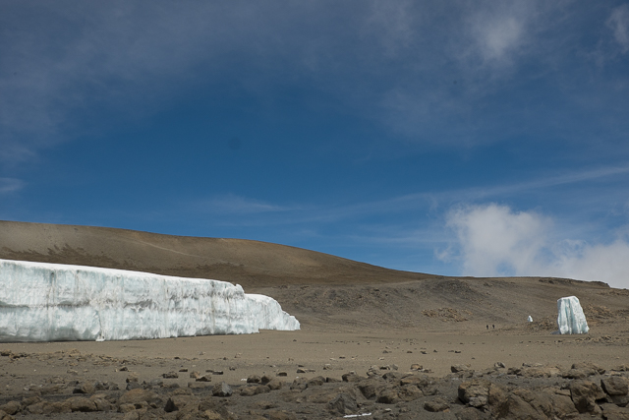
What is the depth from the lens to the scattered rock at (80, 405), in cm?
638.3
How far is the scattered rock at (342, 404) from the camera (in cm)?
621.1
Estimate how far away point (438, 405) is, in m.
6.027
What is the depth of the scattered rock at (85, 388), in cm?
752.0
